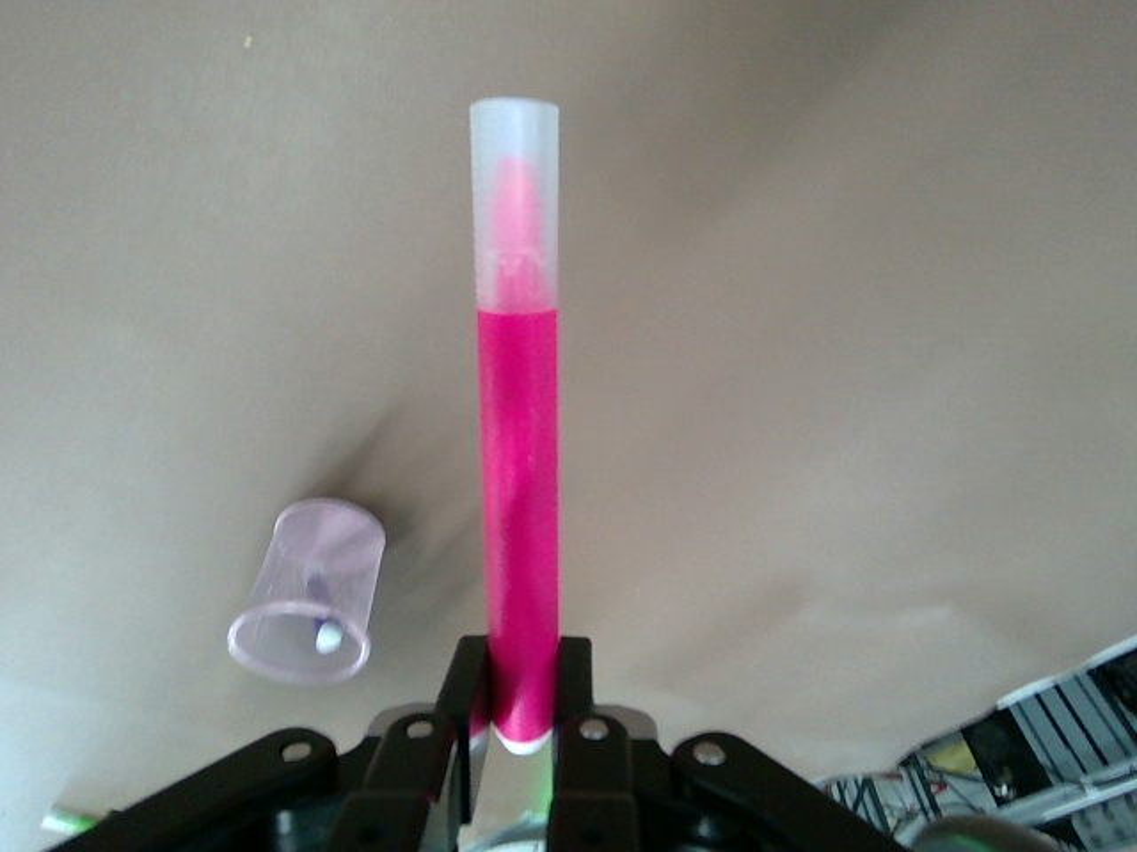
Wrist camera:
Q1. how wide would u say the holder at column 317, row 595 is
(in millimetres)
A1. Width-wise, the holder at column 317, row 595 comes in at 79 millimetres.

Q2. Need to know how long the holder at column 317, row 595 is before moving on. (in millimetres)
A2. Physically, the holder at column 317, row 595 is about 131 millimetres in length.

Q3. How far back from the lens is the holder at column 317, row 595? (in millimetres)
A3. From the viewpoint of this photo, the holder at column 317, row 595 is 443 millimetres away.

